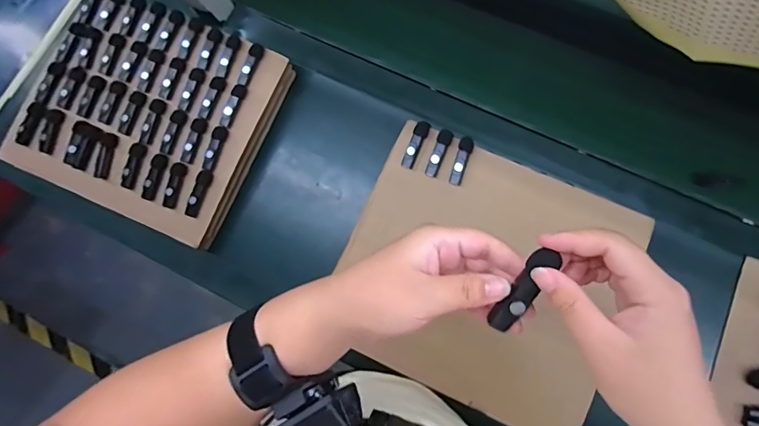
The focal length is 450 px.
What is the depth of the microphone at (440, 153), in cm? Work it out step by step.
Edges: (448, 130), (428, 176)
Physical span across the line of sight ≈ 6.7 cm
Apparent span = √((448 − 428)² + (176 − 130)²) = 50 px
Depth = focal length × physical span / apparent span = 450 × 6.7 / 50 = 60.3 cm
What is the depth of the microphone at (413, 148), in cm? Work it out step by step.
Edges: (425, 121), (404, 167)
Physical span across the line of sight ≈ 6.7 cm
Apparent span = √((425 − 404)² + (167 − 121)²) = 51 px
Depth = focal length × physical span / apparent span = 450 × 6.7 / 51 = 59.1 cm
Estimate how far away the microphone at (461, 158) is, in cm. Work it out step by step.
Edges: (469, 136), (453, 185)
Physical span across the line of sight ≈ 6.7 cm
Apparent span = √((469 − 453)² + (185 − 136)²) = 52 px
Depth = focal length × physical span / apparent span = 450 × 6.7 / 52 = 58.0 cm
